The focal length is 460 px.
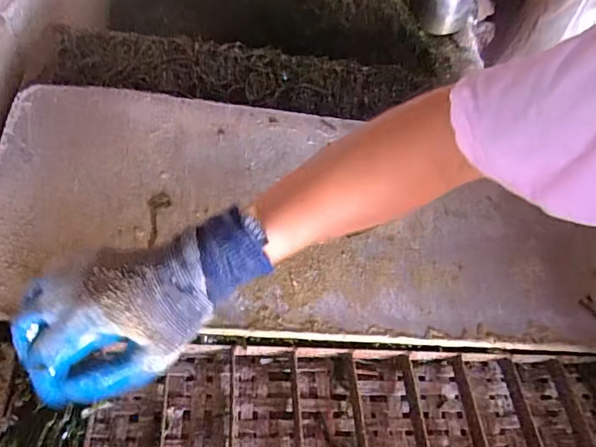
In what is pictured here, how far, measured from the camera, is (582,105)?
10.92 inches

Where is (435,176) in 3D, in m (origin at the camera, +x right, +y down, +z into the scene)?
(0.108, -0.036, 0.372)

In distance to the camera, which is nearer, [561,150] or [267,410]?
[561,150]

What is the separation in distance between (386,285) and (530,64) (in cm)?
25.3

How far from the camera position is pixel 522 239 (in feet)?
1.890

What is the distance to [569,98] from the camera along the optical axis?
281 mm

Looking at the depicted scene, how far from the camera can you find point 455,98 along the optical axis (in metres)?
0.347

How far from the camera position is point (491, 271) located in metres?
0.539

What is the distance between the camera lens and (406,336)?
465 millimetres

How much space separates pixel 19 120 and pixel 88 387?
34.6 centimetres

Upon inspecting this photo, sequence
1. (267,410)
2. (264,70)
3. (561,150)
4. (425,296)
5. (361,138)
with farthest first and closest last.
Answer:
(264,70)
(425,296)
(267,410)
(361,138)
(561,150)

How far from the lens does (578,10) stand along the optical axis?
96.1 cm

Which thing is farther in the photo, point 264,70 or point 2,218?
point 264,70

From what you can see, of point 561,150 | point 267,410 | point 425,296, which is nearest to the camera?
point 561,150

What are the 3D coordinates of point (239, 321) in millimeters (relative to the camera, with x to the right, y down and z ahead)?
(-56, 95, 431)

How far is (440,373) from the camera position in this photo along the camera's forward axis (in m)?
0.487

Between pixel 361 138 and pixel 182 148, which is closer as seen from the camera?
pixel 361 138

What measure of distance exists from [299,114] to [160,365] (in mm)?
399

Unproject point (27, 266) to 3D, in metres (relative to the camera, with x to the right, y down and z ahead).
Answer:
(-0.251, 0.040, 0.410)

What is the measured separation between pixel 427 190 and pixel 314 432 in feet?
0.798

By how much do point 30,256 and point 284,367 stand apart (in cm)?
26.5

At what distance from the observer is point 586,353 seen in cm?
51.5

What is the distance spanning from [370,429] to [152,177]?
0.345 metres
